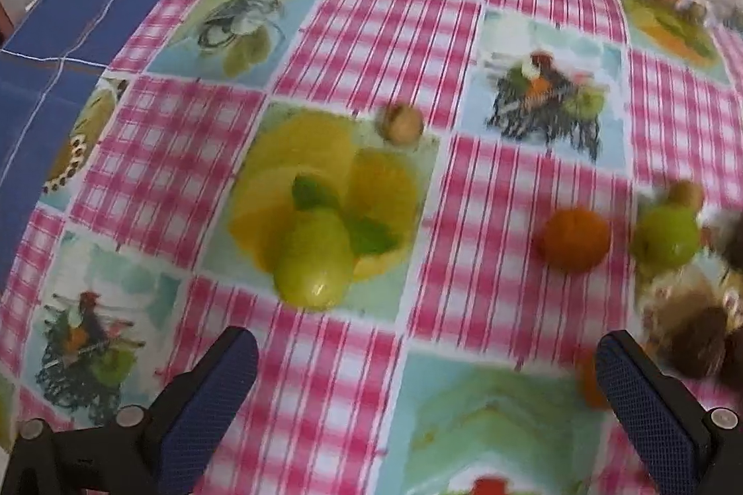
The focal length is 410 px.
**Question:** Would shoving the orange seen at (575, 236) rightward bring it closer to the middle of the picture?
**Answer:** No.

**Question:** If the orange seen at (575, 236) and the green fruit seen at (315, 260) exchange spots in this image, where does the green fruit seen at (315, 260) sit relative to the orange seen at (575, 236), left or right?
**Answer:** Right.

